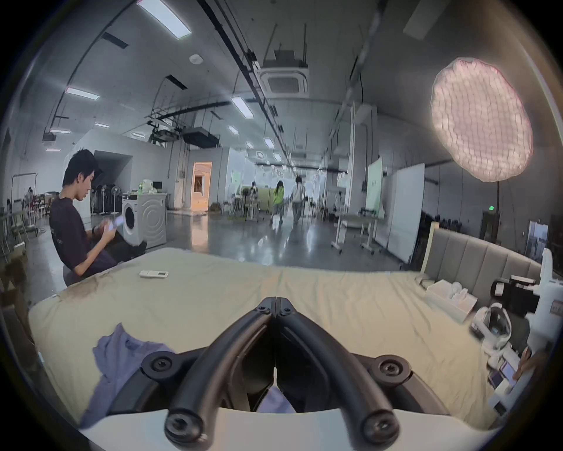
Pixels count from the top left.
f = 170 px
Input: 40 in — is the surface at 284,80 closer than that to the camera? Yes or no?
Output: No.
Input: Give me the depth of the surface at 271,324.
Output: Close to 8.2 cm.
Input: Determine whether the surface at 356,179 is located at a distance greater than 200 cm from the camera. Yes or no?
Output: Yes.
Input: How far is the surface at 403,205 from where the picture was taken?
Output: Looks like 261.6 cm.
